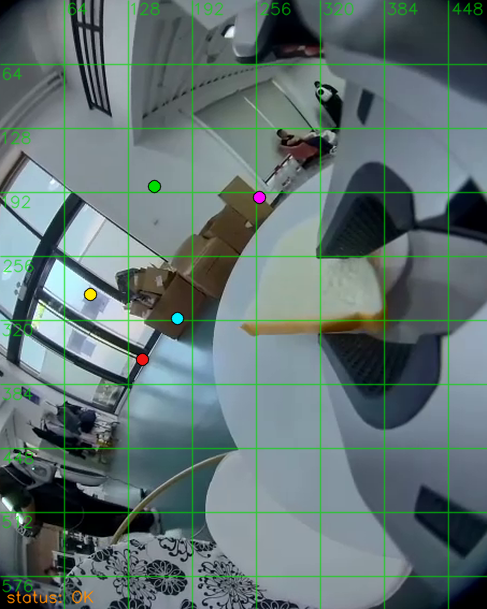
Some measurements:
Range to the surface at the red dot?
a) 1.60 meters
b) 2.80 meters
b

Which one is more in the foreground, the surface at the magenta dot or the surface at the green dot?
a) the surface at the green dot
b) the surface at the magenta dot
a

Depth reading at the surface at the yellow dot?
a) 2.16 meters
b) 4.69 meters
a

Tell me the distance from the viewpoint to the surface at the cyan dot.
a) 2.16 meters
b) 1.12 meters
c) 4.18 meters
a

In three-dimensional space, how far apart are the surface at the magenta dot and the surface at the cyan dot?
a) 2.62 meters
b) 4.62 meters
a

